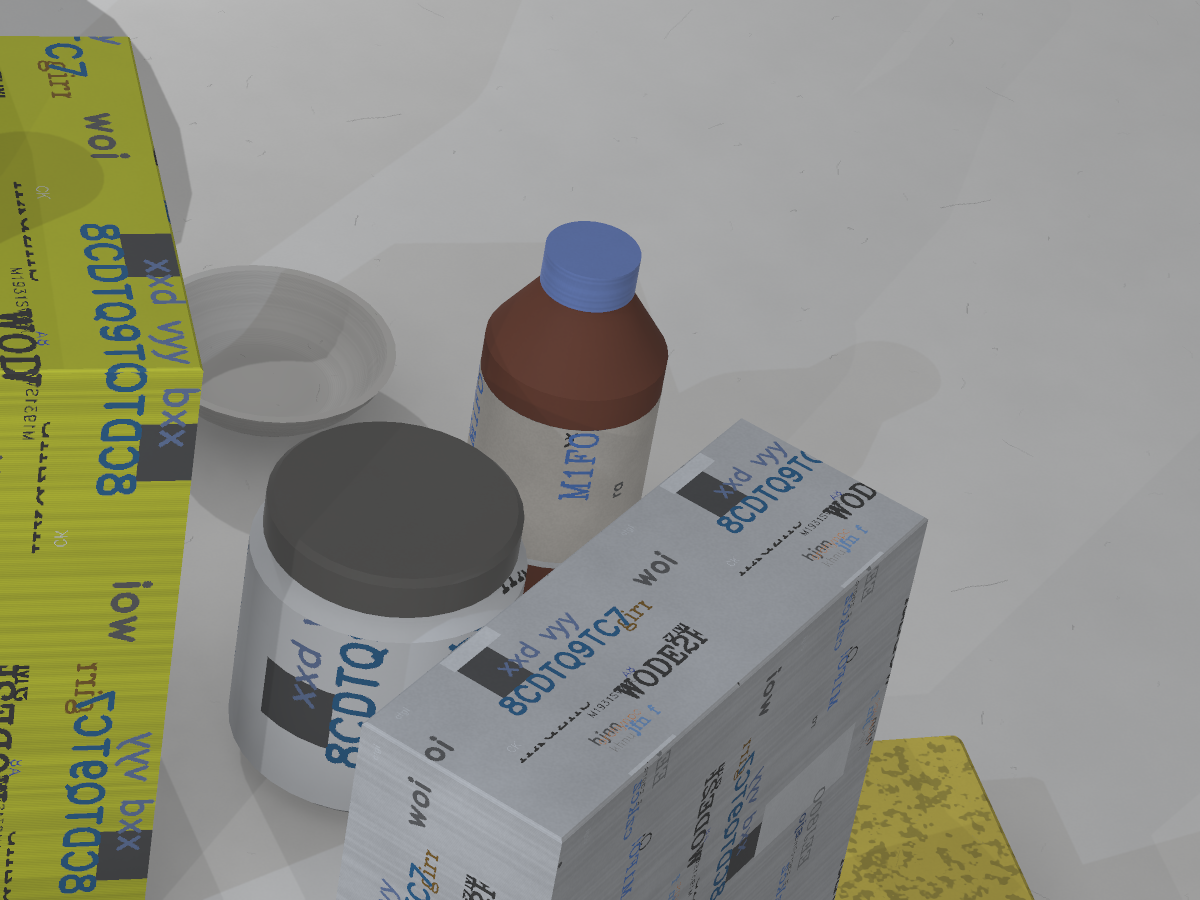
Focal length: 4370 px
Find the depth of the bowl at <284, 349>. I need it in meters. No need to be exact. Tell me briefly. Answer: About 1.5 metres.
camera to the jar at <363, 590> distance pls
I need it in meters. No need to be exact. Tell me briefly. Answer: Close to 1.3 metres.
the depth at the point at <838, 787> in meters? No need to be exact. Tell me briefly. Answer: Somewhere near 1.2 metres.
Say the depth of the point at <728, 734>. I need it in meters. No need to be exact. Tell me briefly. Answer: 1.1 metres or so.
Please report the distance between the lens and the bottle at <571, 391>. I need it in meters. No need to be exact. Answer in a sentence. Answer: It's roughly 1.3 metres from the lens.
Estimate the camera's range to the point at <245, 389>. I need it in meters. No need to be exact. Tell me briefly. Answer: 1.5 metres, roughly.
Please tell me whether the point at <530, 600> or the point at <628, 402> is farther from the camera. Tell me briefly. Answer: The point at <628, 402>, by depth.
